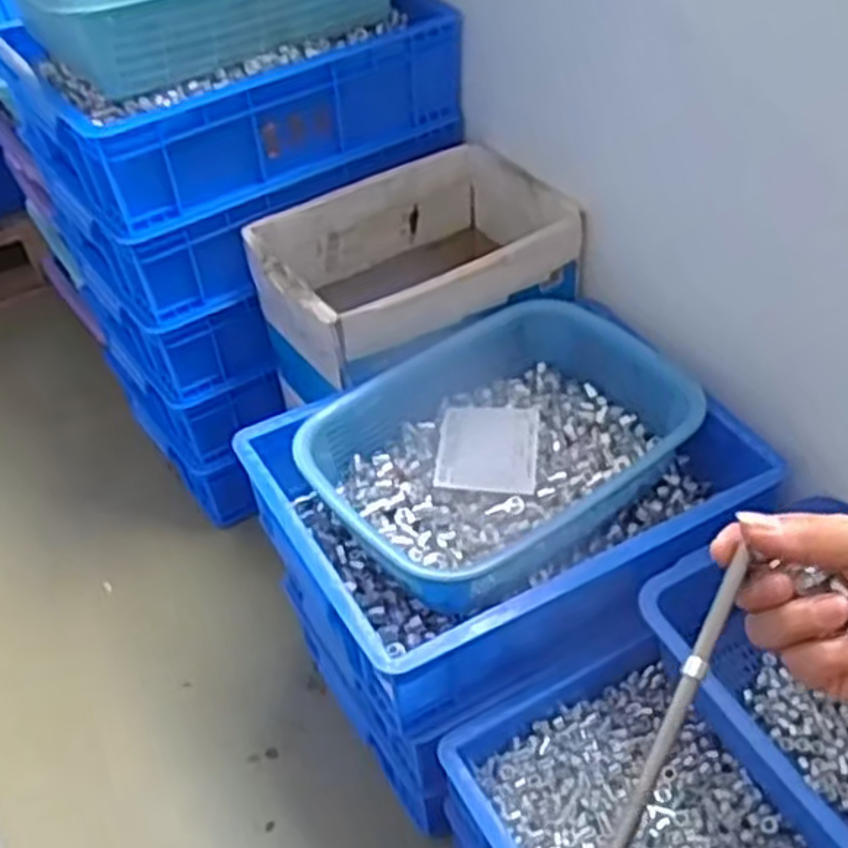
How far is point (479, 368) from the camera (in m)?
0.822
